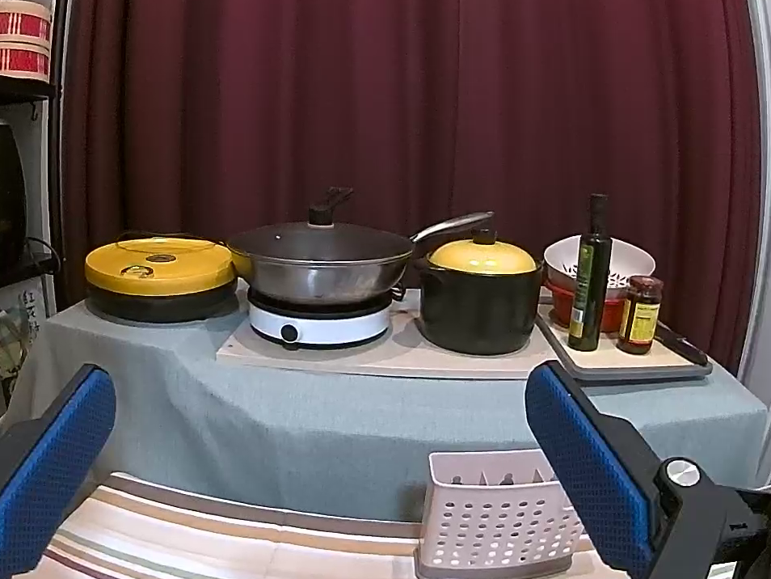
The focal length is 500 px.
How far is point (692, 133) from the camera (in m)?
0.93
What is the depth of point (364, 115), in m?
1.15
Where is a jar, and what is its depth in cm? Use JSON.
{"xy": [646, 288], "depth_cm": 71.7}
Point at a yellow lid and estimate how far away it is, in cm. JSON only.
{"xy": [480, 255], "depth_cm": 80.3}
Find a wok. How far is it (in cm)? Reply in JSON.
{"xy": [301, 263], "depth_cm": 75.0}
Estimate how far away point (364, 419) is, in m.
0.69
